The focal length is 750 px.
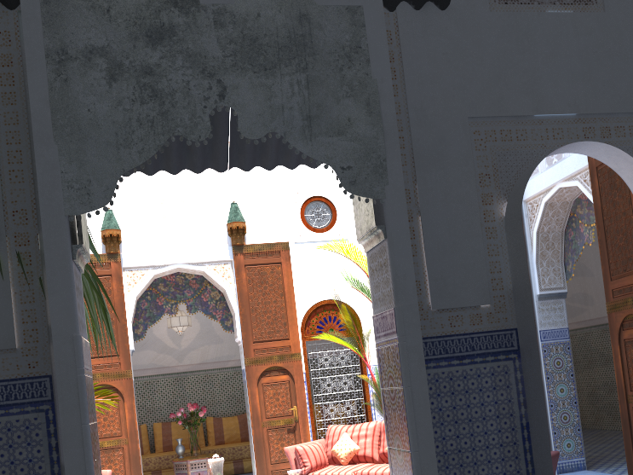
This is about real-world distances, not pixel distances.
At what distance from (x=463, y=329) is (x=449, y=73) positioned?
41.7 inches

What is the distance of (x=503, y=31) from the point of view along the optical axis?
3.30 meters

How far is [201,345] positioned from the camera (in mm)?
9574

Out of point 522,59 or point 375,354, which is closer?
point 522,59

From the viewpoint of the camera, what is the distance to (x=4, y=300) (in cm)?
265

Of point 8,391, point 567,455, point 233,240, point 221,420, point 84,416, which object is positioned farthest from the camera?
point 221,420

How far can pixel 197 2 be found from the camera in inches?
108

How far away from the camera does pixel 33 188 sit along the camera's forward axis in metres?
2.77

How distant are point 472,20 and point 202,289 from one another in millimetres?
4987

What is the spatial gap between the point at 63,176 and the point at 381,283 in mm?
1170

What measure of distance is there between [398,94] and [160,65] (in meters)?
0.99

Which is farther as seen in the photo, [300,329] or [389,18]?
[300,329]

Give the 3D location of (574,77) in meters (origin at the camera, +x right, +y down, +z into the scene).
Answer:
(1.11, -0.68, 3.33)

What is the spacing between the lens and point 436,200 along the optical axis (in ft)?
10.1

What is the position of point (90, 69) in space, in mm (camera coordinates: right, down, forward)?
(-746, -546, 2596)

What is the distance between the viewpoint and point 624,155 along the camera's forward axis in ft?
10.4

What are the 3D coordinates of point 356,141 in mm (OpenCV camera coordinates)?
(144, -335, 2751)

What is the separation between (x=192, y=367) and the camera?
9.49m

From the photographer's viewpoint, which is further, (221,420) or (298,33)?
(221,420)

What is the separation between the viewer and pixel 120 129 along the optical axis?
2584 millimetres

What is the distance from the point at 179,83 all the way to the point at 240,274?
4903 mm

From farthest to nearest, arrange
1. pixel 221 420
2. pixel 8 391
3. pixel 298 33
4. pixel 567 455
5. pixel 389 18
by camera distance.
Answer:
1. pixel 221 420
2. pixel 567 455
3. pixel 389 18
4. pixel 298 33
5. pixel 8 391

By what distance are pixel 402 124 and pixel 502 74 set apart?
19.9 inches
